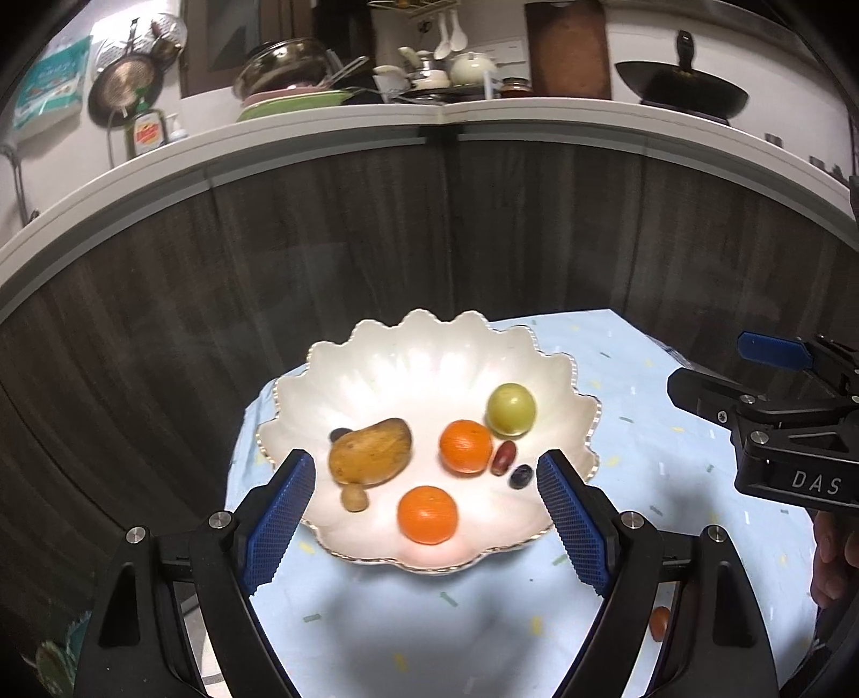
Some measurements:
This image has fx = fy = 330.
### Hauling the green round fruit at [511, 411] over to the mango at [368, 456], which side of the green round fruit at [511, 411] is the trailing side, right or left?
Right.

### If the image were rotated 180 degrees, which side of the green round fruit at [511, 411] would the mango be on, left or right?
Right.

